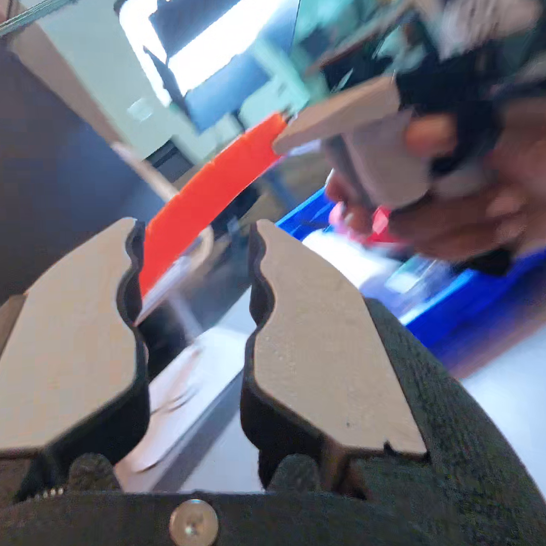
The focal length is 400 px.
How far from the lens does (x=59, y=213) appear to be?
50.2 centimetres

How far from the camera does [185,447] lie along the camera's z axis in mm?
495

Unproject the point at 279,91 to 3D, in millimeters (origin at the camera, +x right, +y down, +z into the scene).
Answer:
(4, -375, 822)

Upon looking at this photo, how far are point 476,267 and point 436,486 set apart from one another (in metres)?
0.214

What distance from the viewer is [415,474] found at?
0.067 metres

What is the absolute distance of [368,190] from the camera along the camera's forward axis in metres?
0.203

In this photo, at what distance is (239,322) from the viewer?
26.57 inches

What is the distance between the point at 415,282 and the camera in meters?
0.419

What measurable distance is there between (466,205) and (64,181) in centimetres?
49.7

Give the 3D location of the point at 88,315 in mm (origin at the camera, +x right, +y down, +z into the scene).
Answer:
(-41, 9, 81)

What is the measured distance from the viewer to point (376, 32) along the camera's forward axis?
2881mm

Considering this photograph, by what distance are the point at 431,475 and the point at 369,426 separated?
0.010 meters

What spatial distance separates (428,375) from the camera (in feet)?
0.272

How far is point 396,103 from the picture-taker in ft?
0.609

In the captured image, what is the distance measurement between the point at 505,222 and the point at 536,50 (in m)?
0.082

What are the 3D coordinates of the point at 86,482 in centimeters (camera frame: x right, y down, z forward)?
(-2.7, 3.0, 5.4)
